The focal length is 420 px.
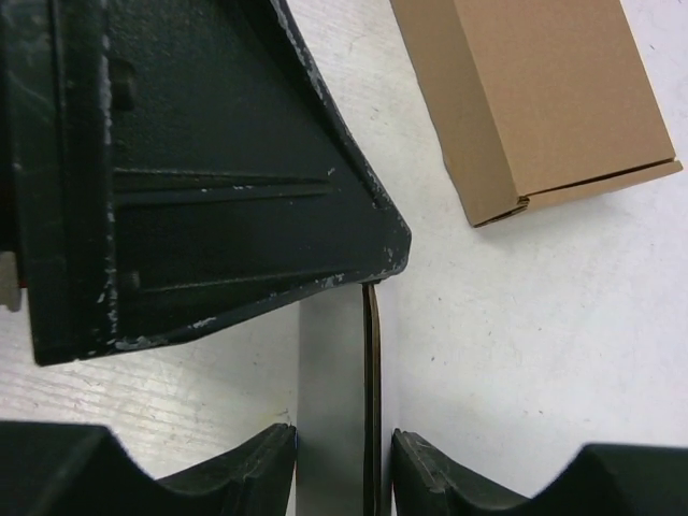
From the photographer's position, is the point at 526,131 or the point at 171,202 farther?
the point at 526,131

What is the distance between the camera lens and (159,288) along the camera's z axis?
0.231ft

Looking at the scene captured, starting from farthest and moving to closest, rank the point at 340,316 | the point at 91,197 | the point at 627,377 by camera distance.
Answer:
the point at 627,377
the point at 340,316
the point at 91,197

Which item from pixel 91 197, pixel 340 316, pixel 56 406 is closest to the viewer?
pixel 91 197

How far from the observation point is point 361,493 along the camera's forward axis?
112mm

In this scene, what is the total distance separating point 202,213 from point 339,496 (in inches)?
3.44

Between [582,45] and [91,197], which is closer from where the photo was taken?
[91,197]

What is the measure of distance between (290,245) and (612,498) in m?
0.066

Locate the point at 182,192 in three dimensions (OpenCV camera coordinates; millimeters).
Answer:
(-26, -10, 70)

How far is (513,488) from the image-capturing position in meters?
0.217

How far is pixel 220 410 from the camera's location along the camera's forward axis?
19.8 centimetres

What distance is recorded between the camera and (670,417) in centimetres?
23.9

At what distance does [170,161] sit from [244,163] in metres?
0.013

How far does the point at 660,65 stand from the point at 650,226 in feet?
0.361

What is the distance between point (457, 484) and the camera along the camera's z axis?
7.6cm

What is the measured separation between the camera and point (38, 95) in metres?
0.046

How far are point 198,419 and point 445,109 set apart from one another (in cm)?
19.7

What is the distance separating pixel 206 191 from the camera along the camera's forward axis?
0.073m

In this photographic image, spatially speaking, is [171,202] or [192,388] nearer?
[171,202]

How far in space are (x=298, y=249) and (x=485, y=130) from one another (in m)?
0.142

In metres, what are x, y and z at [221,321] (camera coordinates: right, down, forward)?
(-0.021, 0.011, 0.073)

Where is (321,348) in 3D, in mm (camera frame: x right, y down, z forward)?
(-6, 29, 134)

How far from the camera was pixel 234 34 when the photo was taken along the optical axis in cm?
7.0
